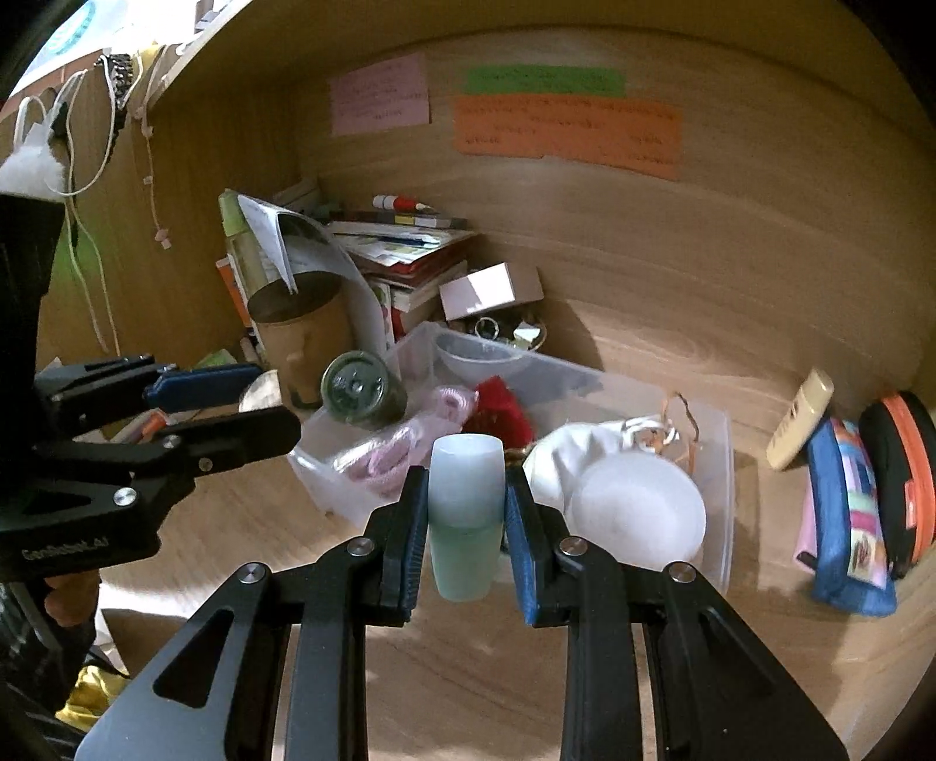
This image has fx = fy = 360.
the dark green jar at [363, 393] how wide
Answer in a sentence.
The estimated width of the dark green jar at [363, 393] is 2.0 in.
Edge to edge, how wide is the white cap at [467, 516]? Answer in a sentence.
Side to side, the width of the white cap at [467, 516] is about 0.9 in.
What is the direct line distance between the white cap at [467, 516] and the white lid at [638, 516]? Answer in a sentence.
Between the white cap at [467, 516] and the white lid at [638, 516], the distance is 3.1 in.
Which of these is closer to the viewer: the white cap at [467, 516] or the dark green jar at [363, 393]? Answer in a sentence.
Of the white cap at [467, 516] and the dark green jar at [363, 393], the shallower in depth is the white cap.
